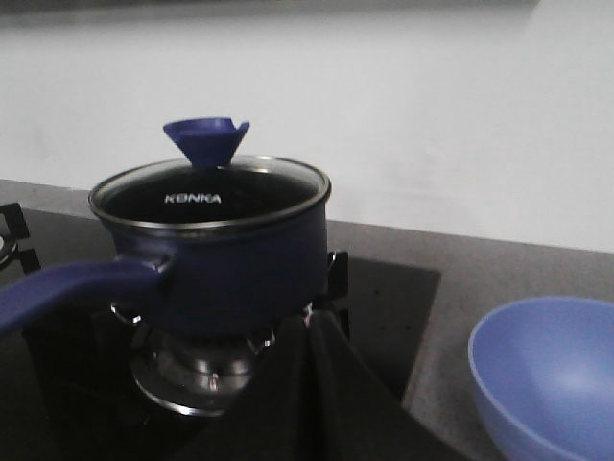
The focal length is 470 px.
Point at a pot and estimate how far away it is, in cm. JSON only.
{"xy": [221, 237], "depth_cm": 28.4}
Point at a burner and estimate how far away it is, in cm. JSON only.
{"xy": [193, 376], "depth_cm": 36.6}
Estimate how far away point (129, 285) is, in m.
0.266
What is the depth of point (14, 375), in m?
0.396
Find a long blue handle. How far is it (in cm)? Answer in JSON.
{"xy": [120, 279], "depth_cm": 26.0}
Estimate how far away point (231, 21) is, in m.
0.589
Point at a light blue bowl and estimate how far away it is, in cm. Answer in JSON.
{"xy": [540, 351], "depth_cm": 34.0}
